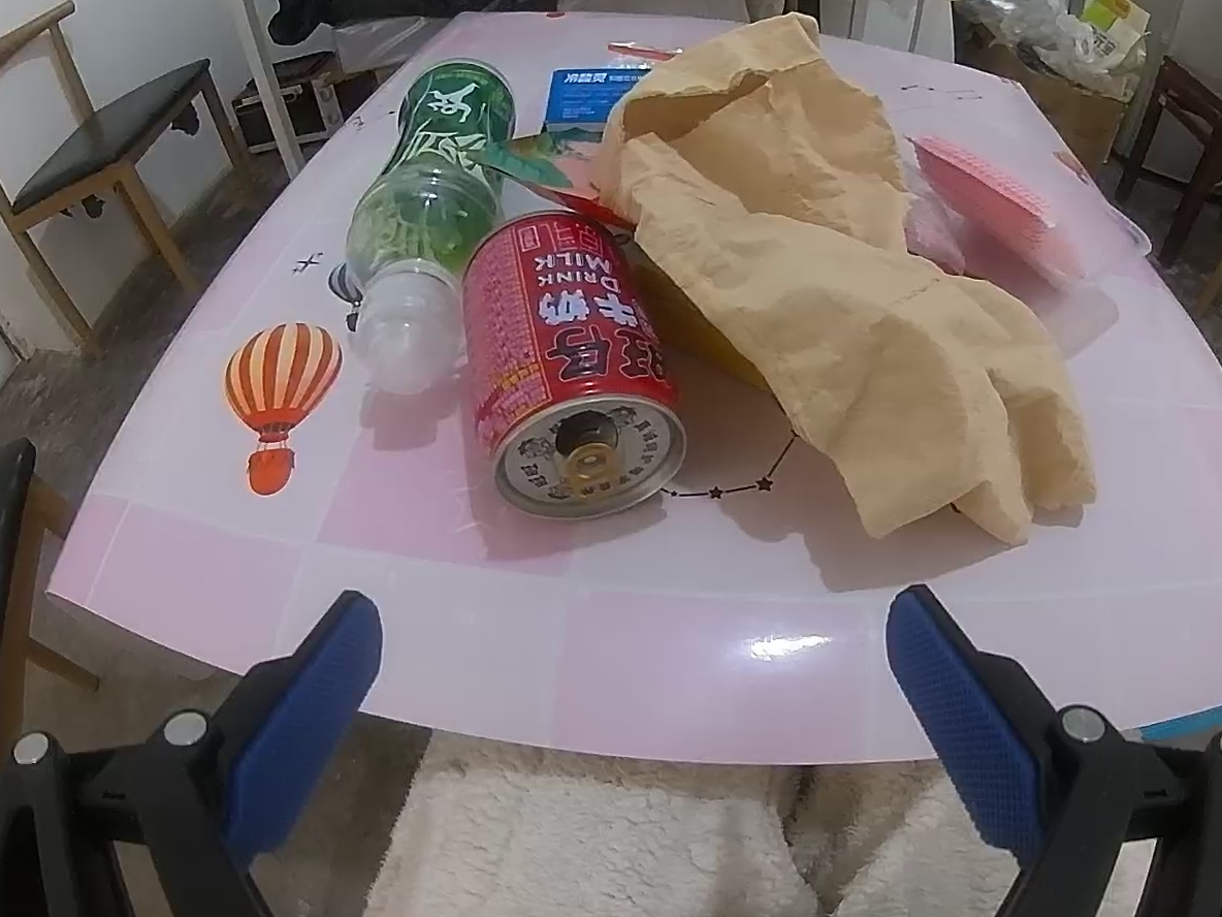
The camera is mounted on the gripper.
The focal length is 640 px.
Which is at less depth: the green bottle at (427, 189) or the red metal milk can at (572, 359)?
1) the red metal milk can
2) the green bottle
1
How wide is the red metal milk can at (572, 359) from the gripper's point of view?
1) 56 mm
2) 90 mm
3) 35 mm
1
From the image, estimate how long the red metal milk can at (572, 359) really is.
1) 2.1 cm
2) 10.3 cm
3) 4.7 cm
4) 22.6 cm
2
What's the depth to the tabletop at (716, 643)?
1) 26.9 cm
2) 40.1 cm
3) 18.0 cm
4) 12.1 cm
3
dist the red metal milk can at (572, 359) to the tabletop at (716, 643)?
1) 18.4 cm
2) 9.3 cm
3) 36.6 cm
2
